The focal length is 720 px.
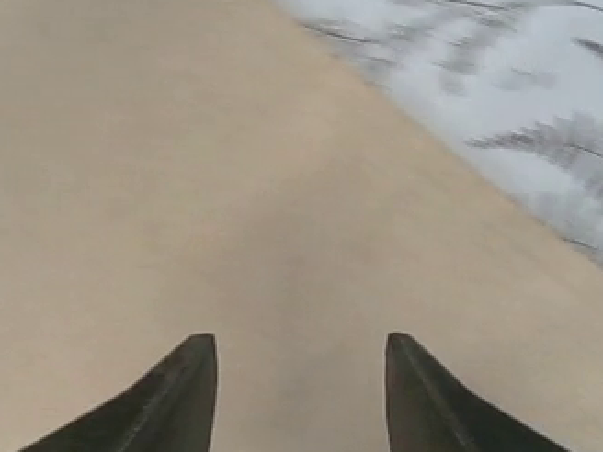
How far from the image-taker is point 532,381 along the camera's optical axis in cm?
22.6

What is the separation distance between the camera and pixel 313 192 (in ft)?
0.722

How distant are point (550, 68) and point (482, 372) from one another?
0.311 feet

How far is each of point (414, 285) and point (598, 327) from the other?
60 millimetres

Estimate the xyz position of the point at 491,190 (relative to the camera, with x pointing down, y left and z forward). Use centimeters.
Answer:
(-1.1, -5.8, 22.0)

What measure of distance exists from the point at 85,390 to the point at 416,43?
0.148 metres

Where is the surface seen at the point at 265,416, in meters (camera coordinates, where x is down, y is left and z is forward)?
(0.061, 0.011, 0.228)

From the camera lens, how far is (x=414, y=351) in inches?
5.08

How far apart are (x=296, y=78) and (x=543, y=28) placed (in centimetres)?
7.4

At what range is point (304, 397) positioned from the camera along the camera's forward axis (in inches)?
8.95

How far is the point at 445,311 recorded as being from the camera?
22.4 cm

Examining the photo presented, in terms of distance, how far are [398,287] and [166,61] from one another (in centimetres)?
9.7

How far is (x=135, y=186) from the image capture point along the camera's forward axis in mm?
220

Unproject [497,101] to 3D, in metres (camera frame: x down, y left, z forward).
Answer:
(-0.037, -0.058, 0.217)

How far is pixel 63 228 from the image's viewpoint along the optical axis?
0.727 feet

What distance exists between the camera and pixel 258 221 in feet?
0.725

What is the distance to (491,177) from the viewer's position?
0.719 feet

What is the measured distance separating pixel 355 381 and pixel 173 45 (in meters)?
0.117
